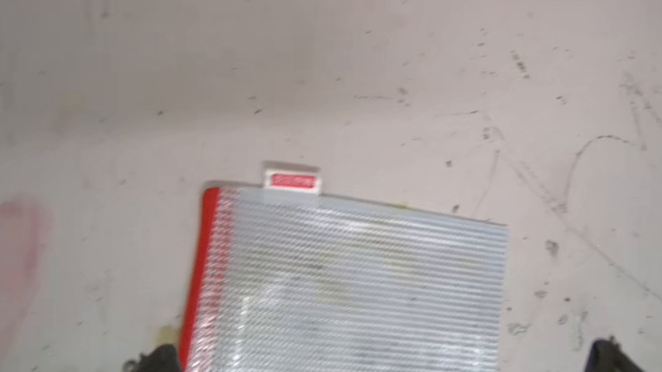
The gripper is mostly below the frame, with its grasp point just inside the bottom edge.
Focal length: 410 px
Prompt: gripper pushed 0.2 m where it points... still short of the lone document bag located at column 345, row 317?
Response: No.

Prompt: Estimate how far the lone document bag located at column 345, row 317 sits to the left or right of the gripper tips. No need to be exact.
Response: Left 0.02 m.

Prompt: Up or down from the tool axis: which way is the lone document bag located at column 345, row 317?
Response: Down.

